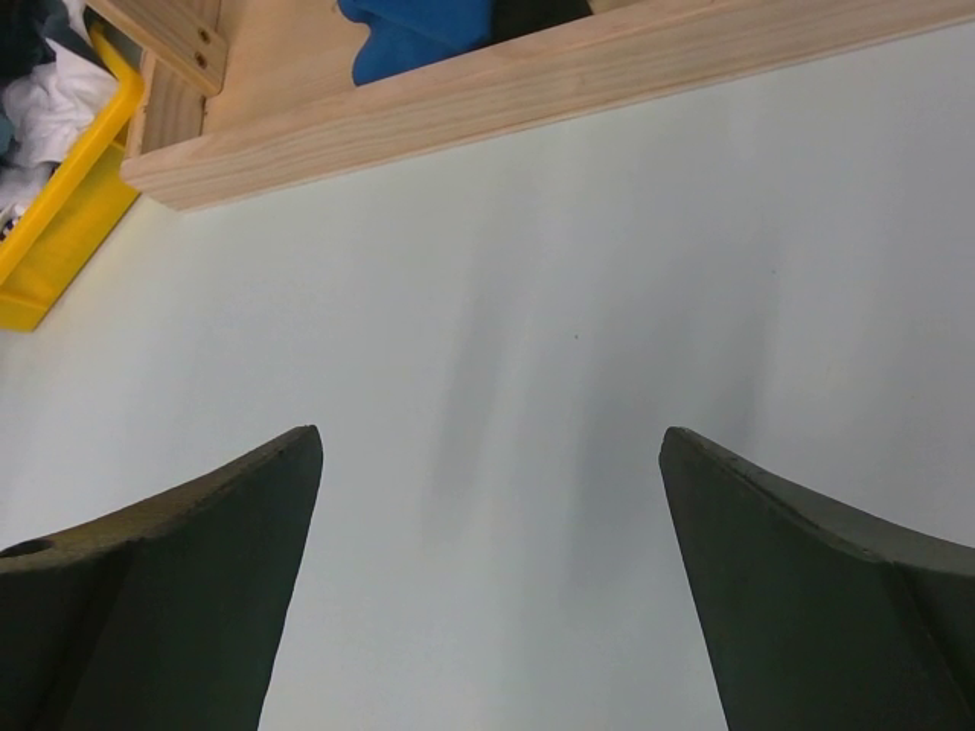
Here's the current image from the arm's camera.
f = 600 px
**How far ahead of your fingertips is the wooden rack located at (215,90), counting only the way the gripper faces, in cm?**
Roughly 37.8 cm ahead of the tips.

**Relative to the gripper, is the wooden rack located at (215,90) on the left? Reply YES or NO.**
YES

